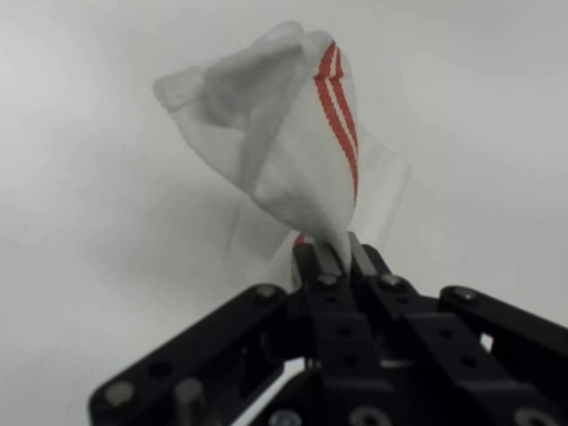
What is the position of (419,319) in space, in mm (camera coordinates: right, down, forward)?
(32, 26, 107)

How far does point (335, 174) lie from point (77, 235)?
0.29m

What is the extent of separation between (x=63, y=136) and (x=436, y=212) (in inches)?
14.86

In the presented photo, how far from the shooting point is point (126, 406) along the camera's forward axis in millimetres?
78

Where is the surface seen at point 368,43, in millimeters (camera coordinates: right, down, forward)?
(79, -159, 414)

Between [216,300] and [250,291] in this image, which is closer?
[250,291]

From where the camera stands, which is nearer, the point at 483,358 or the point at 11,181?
the point at 483,358

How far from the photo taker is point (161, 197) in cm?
38.0

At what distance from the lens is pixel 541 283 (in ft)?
1.87

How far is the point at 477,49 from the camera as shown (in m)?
0.46

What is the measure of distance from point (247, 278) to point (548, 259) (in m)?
0.39

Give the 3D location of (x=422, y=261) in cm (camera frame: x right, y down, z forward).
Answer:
(15.1, 5.4, 48.8)

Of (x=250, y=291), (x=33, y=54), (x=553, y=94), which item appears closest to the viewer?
(x=250, y=291)

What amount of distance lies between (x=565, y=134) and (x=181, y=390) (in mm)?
573

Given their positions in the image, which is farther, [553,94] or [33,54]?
[553,94]

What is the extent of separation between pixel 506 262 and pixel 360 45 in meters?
0.32

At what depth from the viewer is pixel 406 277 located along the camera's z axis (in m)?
0.48

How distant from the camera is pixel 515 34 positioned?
0.47 meters

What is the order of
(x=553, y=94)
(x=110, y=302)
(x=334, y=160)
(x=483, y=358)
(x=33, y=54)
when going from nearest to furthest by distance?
(x=483, y=358) → (x=334, y=160) → (x=33, y=54) → (x=110, y=302) → (x=553, y=94)

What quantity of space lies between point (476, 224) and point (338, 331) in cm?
46.0

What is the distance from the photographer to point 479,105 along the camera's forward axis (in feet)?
1.55

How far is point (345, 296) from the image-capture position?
0.405 ft

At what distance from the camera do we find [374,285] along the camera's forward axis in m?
0.13
